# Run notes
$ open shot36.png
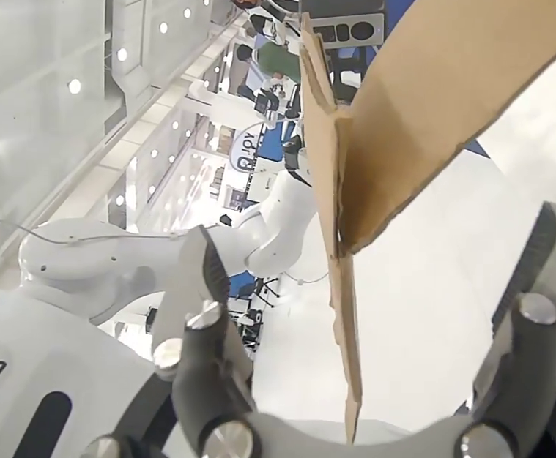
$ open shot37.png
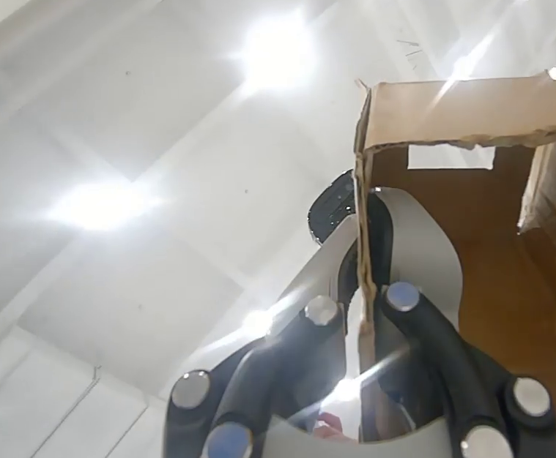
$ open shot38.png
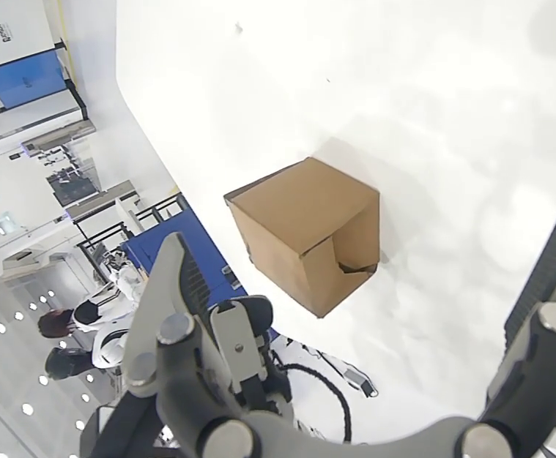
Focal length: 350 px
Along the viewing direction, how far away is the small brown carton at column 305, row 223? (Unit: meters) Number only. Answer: 0.24
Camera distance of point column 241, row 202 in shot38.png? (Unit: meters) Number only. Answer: 0.27
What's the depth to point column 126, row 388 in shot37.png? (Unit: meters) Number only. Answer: 4.91
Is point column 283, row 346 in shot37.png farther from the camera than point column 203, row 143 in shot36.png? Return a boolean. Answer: False
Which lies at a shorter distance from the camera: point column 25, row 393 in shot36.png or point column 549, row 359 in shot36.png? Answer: point column 549, row 359 in shot36.png
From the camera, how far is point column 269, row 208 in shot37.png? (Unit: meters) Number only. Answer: 4.11
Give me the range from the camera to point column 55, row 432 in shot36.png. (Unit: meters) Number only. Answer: 0.28
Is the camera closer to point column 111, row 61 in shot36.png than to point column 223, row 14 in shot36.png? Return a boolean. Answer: True
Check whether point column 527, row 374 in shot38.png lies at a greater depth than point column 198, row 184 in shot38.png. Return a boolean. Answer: False
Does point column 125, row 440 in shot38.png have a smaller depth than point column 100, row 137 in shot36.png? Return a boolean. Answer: True
